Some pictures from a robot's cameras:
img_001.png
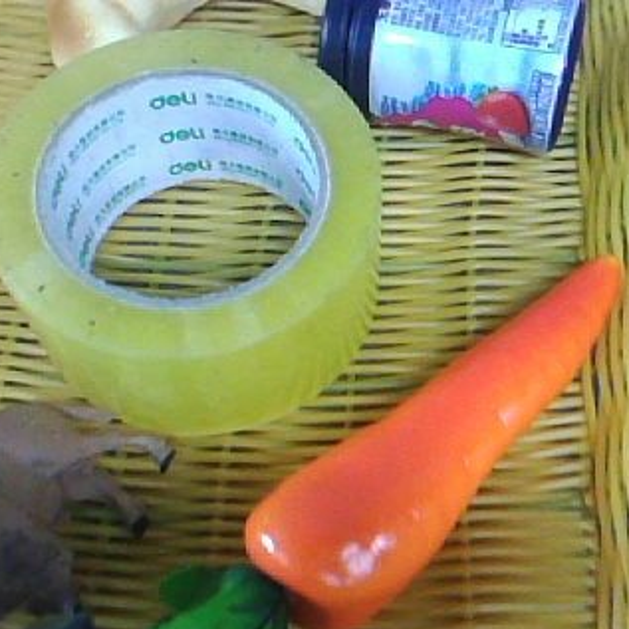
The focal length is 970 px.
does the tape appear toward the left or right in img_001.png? left
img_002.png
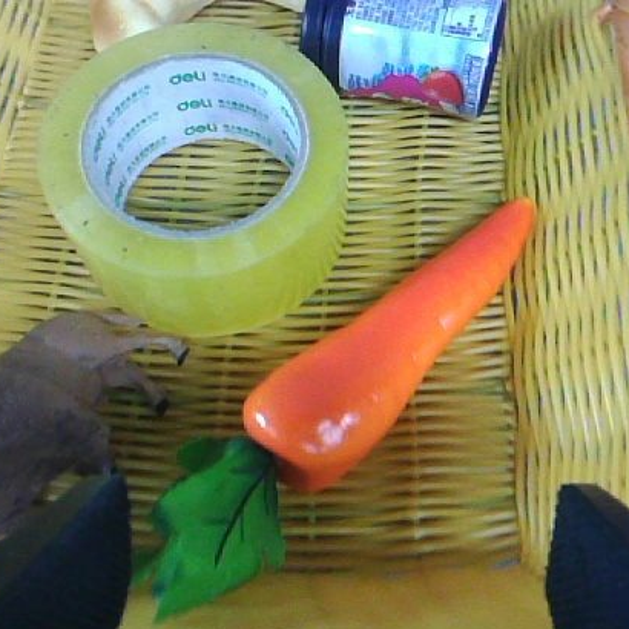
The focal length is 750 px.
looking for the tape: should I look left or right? left
